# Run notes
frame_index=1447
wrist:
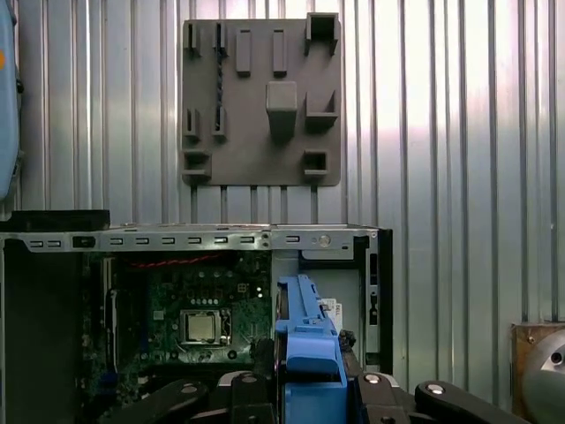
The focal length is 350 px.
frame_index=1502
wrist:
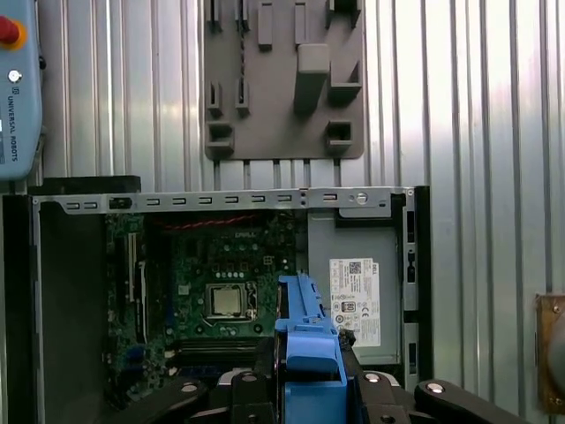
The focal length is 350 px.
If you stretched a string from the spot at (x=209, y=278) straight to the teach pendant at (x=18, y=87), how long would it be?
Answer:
0.331 meters
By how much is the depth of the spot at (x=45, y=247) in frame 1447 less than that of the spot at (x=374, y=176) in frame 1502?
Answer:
0.170 meters
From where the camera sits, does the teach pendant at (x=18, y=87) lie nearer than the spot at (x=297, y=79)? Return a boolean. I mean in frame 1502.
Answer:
False
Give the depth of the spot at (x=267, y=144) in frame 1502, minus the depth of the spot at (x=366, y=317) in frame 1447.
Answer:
0.161 meters
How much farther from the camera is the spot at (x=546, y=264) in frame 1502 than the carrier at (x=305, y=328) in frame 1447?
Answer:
0.320 meters
